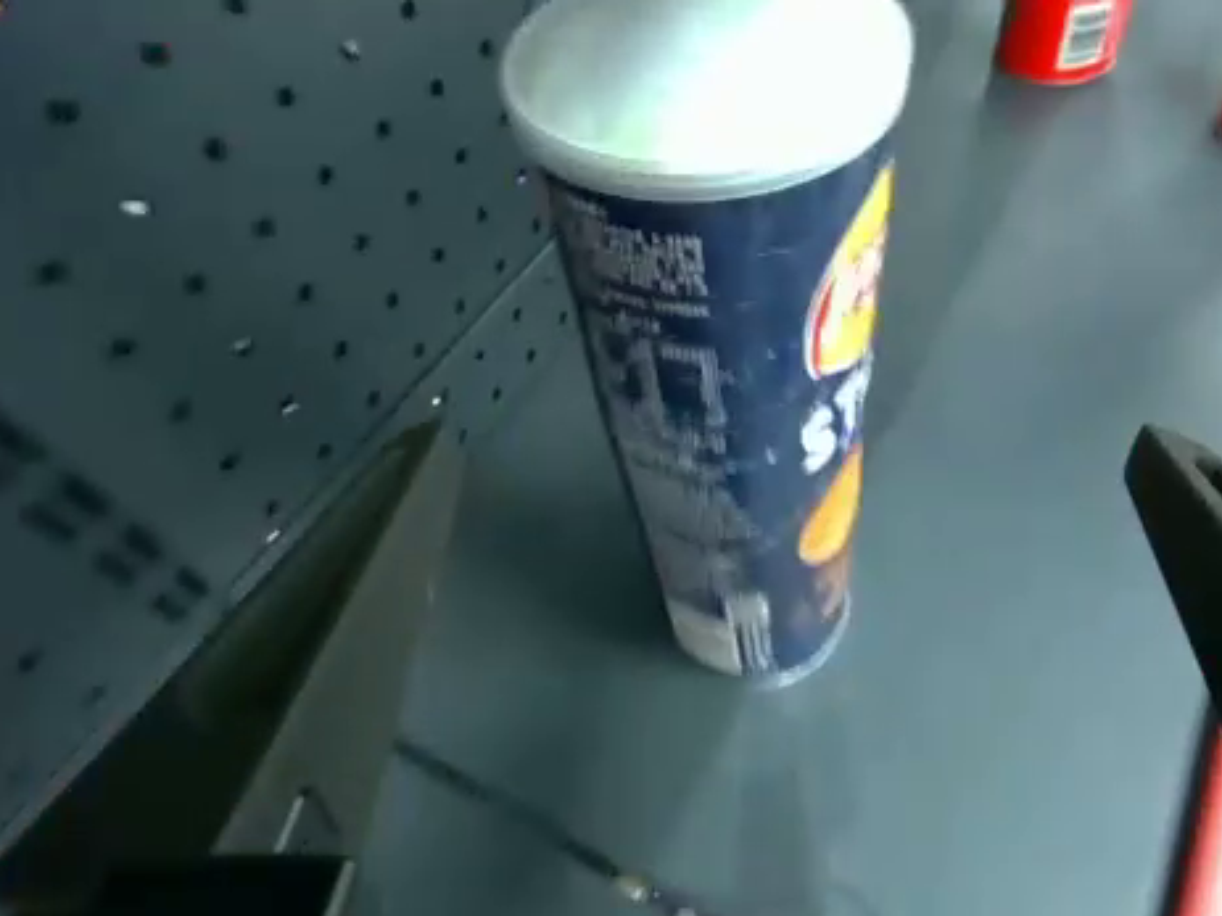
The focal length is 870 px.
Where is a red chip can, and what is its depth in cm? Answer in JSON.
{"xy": [1062, 54], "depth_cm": 47.6}
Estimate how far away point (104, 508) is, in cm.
24.4
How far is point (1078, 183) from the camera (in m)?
0.446
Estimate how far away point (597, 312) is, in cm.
17.0
